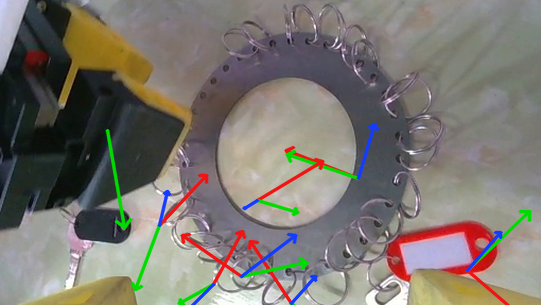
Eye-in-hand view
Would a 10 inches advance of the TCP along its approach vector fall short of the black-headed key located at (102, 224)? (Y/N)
N
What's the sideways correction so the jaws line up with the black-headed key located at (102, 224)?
left: 4.5 inches
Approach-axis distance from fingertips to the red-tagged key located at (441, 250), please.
3.3 inches
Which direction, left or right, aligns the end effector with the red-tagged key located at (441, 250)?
right
